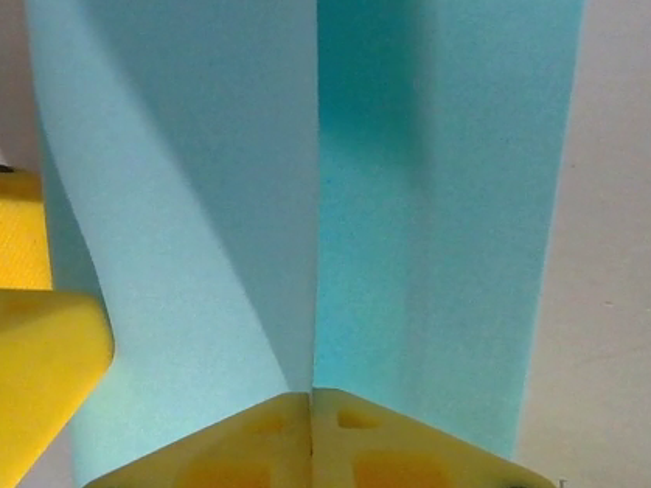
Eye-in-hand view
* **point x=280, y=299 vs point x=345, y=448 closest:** point x=345, y=448
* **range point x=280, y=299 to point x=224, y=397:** 0.9 inches
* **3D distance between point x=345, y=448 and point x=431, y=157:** 1.7 inches
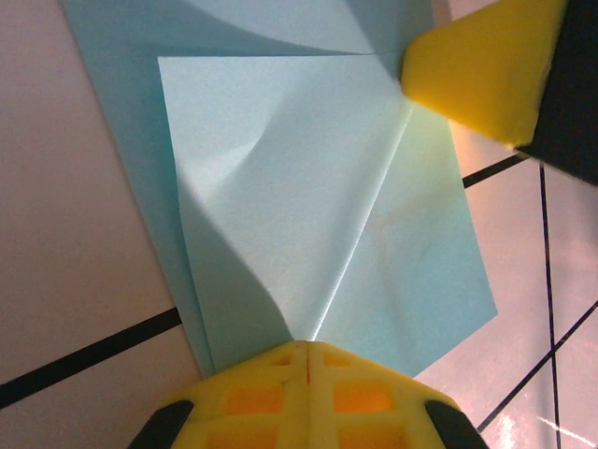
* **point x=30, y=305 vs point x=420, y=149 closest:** point x=30, y=305
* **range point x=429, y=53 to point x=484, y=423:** 5.7 inches
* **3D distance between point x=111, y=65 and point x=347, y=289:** 3.0 inches
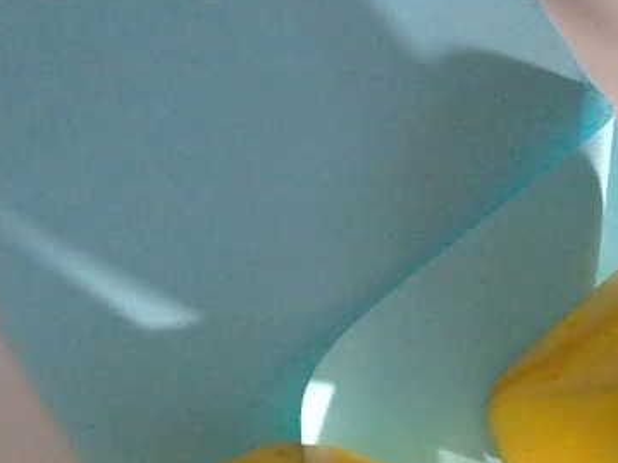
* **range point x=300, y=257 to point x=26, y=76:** 1.9 inches
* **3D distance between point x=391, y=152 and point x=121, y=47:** 1.7 inches
